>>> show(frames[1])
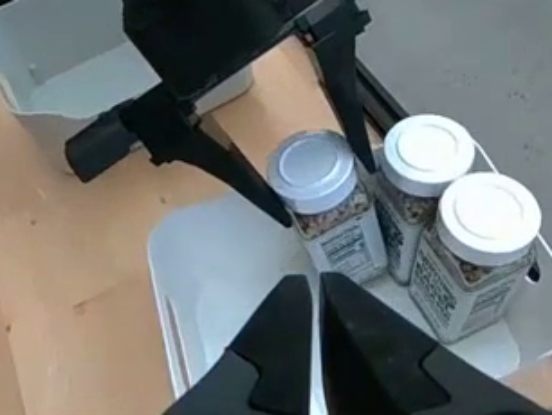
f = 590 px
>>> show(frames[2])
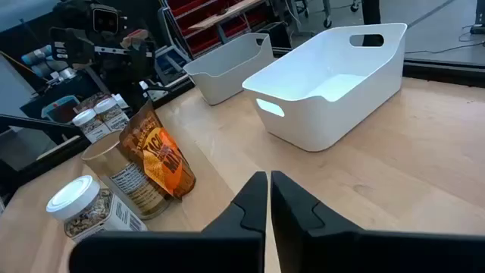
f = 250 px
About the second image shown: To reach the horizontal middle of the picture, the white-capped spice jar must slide right.
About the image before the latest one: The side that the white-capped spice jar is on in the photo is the right.
